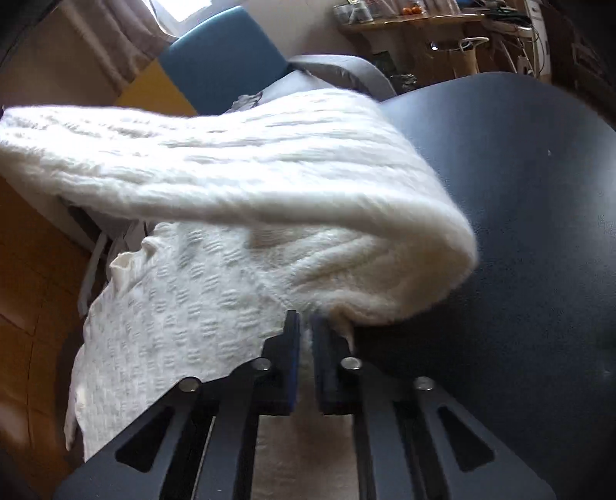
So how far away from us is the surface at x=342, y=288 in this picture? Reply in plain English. Estimated at 119 millimetres.
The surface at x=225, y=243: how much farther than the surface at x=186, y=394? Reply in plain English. Roughly 127 millimetres.
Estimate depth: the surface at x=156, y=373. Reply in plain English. Roughly 152 millimetres.
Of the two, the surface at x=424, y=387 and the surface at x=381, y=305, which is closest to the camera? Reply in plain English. The surface at x=424, y=387, by the look of it.
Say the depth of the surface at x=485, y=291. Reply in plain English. 90 millimetres from the camera.
